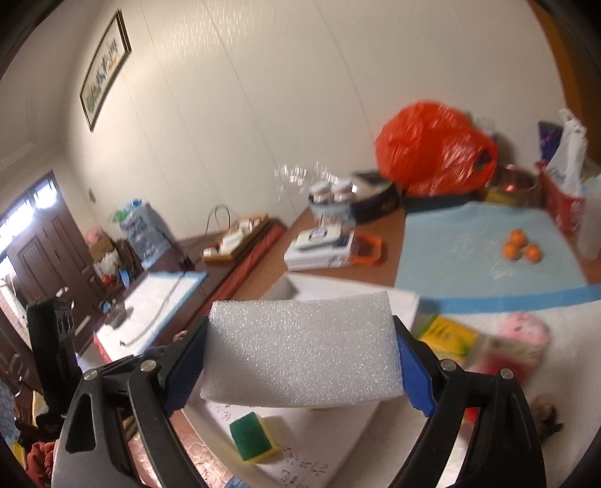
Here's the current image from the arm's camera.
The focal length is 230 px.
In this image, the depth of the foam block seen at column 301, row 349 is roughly 98 millimetres.
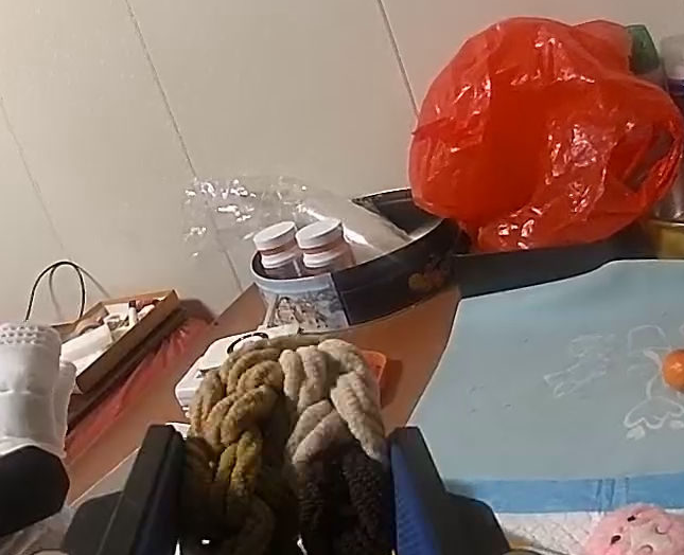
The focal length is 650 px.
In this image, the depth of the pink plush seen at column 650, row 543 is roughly 285 millimetres.
